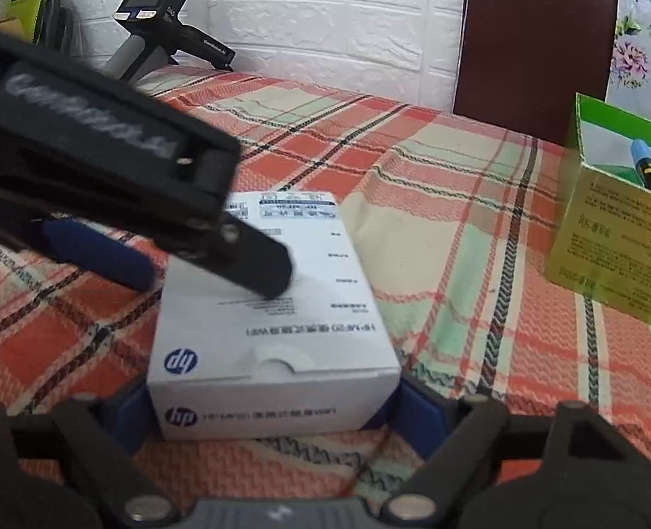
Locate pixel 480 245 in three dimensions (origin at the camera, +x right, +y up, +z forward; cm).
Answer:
(8.7, 1.1, 23.9)

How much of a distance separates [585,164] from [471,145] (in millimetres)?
211

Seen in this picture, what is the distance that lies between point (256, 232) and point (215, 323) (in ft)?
0.09

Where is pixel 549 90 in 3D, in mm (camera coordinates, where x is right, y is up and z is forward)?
(247, 186, 415)

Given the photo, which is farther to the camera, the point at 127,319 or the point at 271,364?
the point at 127,319

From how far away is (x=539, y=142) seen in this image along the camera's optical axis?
0.42 meters

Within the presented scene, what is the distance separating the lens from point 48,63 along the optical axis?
0.06 m

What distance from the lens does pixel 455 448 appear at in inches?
2.94

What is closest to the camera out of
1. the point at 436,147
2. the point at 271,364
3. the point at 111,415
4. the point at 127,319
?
the point at 111,415

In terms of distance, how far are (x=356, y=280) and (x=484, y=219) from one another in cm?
15.0

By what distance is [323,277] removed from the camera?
145 mm

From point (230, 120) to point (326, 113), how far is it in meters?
0.10

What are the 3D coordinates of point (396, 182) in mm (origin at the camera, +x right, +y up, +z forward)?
(49, 55, 297)

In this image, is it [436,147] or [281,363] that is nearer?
[281,363]

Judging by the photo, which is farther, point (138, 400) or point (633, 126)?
point (633, 126)

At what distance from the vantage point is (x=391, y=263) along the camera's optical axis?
0.22 metres

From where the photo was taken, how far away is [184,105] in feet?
1.34

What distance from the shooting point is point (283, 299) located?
0.440ft

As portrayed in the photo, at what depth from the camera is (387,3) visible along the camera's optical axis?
0.46 m

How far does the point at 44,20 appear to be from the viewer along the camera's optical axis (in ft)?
1.92

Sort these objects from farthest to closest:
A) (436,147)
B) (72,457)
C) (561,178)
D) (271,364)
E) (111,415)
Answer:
1. (436,147)
2. (561,178)
3. (271,364)
4. (111,415)
5. (72,457)

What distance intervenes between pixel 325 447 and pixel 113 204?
9.2 cm

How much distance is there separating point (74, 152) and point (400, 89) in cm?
50.6
